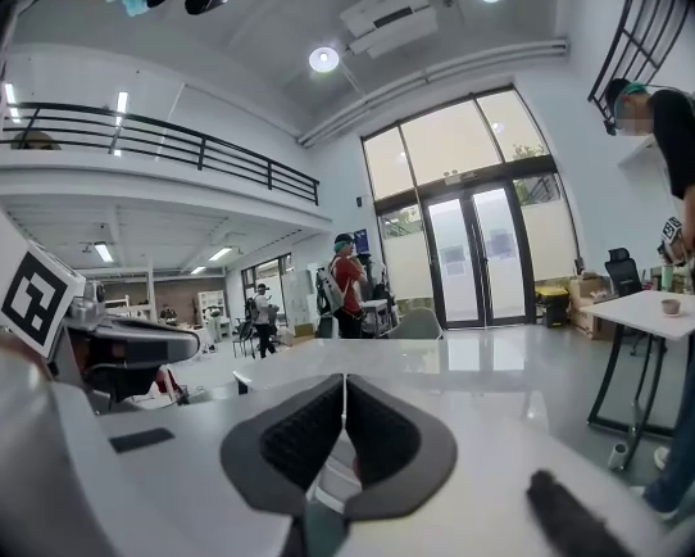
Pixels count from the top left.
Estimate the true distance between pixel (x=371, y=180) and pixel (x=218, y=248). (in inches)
approx. 141.1 in

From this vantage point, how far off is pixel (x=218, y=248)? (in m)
approx. 3.744 m

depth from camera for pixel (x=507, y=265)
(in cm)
approx. 253.7 cm

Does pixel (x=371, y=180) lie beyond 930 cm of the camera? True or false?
false

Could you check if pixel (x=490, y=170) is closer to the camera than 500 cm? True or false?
true

